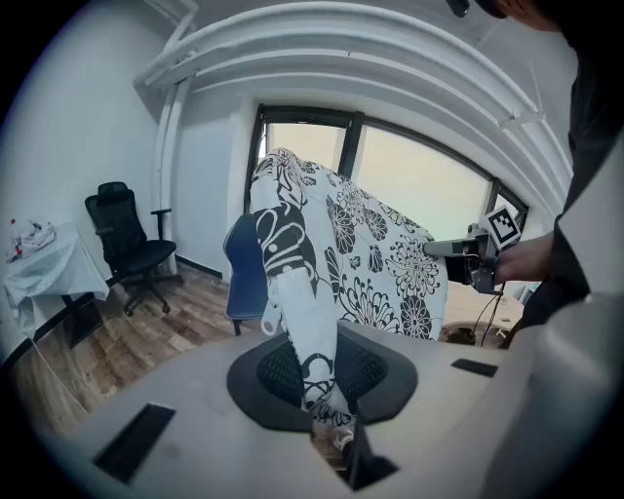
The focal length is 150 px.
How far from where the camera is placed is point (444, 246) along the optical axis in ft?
0.751

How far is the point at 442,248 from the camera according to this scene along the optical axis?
232 mm
